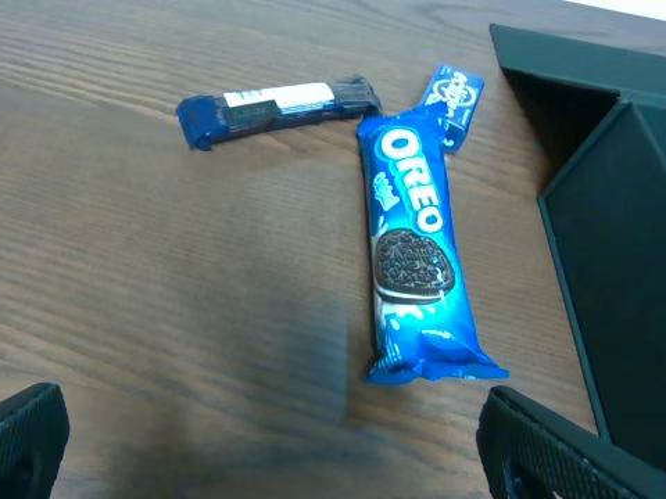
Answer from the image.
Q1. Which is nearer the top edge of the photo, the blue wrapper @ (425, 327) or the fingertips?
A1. the blue wrapper @ (425, 327)

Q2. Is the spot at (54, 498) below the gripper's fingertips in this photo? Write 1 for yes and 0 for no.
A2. 1

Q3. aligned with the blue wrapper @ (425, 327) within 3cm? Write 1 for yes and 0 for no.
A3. 0

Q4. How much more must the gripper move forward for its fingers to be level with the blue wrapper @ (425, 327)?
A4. 8.7cm

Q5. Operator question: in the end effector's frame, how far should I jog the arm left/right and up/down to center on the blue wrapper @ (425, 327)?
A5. 6.6cm right / 4.2cm down

